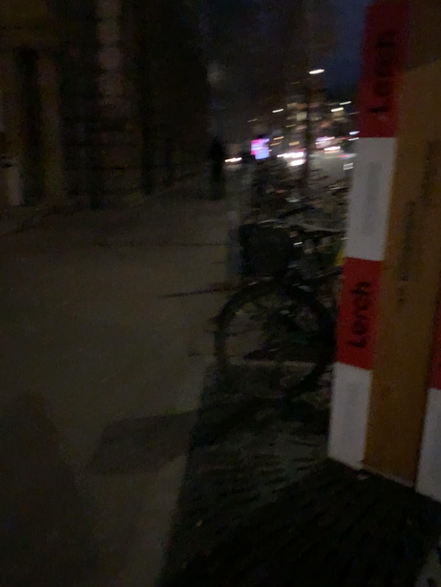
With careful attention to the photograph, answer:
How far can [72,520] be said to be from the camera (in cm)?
213

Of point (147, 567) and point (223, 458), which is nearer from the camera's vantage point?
point (147, 567)

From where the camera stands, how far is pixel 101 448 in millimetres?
2636

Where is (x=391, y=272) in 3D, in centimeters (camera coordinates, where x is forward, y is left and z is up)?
(234, -73, 9)

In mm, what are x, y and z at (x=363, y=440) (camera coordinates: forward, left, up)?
(2559, -662, -683)

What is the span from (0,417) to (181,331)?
166cm

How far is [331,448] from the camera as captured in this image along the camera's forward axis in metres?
2.73

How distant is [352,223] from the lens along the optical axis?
7.86ft

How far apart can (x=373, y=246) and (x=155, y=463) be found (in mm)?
1394

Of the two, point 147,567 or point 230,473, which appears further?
point 230,473

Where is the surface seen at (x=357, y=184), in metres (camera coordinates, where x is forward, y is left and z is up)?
(2.35, -0.58, 0.47)

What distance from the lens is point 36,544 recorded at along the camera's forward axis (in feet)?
6.55

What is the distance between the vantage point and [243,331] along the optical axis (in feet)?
14.0

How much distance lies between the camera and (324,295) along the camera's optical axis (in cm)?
327

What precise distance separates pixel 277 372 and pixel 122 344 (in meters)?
1.20

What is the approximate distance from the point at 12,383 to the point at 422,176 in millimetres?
2524

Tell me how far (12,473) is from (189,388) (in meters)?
1.19

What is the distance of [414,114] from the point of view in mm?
2155

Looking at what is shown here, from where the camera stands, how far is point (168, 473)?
8.15 feet

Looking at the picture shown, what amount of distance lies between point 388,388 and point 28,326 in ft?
9.46
